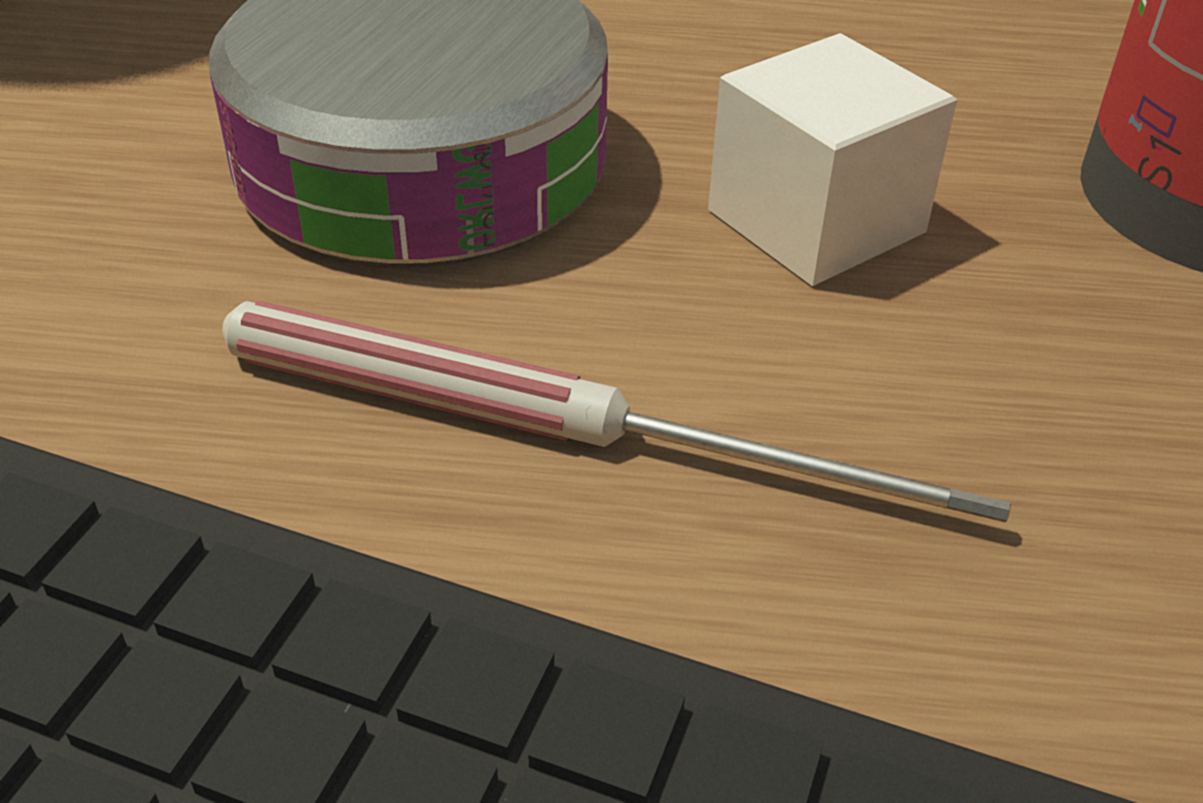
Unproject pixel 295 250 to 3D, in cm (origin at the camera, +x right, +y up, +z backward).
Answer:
(-6.5, 3.2, -27.0)

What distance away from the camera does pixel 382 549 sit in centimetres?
20.9

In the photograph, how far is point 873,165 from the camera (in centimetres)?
25.1

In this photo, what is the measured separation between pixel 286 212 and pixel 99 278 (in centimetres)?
4.1

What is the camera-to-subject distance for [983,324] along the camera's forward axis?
10.07 inches

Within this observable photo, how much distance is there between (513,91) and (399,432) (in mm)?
73

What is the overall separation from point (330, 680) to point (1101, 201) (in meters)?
0.204

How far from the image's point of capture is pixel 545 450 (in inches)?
8.94

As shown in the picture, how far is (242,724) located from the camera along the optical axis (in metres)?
0.165

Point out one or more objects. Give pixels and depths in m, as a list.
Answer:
- screwdriver [521,395]: 0.224 m
- can [412,122]: 0.242 m

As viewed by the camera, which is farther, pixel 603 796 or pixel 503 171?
pixel 503 171

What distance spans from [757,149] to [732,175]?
1.2cm

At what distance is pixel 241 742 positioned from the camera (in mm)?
163

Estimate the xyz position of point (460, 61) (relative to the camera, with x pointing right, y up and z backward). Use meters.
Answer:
(-0.029, 0.070, -0.260)

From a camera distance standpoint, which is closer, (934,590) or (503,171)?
(934,590)

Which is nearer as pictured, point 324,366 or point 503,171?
point 324,366

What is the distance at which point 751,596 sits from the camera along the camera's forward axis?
0.668ft

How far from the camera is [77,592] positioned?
180mm
